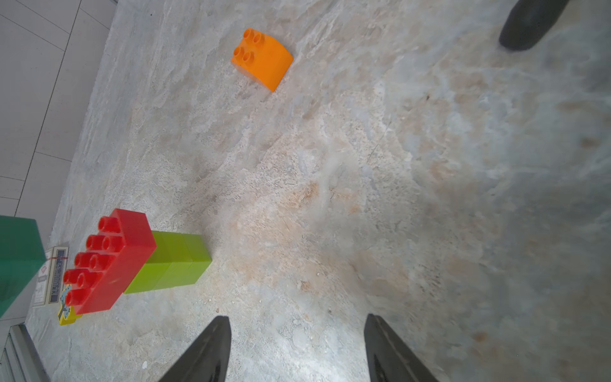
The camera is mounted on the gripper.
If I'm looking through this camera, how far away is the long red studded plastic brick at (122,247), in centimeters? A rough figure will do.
Approximately 13 centimeters.
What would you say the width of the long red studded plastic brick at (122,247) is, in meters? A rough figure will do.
The long red studded plastic brick at (122,247): about 0.04 meters.
